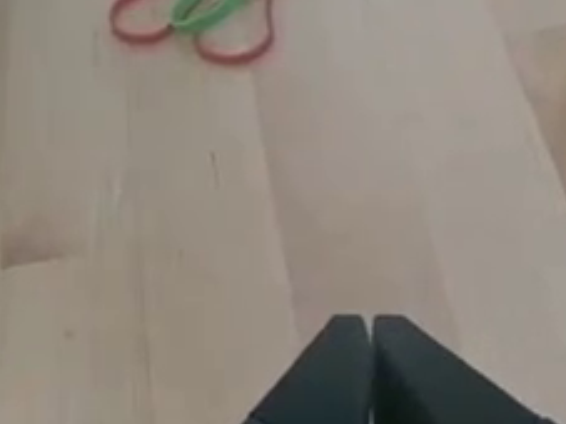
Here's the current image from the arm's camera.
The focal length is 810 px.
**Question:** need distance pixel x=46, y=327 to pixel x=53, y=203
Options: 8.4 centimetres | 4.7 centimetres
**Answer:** 4.7 centimetres

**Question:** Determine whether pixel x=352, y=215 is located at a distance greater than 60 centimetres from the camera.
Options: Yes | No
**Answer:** No

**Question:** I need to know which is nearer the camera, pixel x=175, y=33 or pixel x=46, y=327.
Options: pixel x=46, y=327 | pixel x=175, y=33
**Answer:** pixel x=46, y=327

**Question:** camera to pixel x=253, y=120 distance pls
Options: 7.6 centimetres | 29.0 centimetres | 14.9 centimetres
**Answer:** 29.0 centimetres

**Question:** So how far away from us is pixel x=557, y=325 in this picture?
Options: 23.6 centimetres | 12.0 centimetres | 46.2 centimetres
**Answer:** 23.6 centimetres

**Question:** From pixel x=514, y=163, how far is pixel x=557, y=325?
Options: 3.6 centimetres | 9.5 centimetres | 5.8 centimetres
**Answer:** 5.8 centimetres

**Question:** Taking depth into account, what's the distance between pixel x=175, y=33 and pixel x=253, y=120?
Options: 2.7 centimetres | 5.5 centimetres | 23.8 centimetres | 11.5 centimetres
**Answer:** 5.5 centimetres

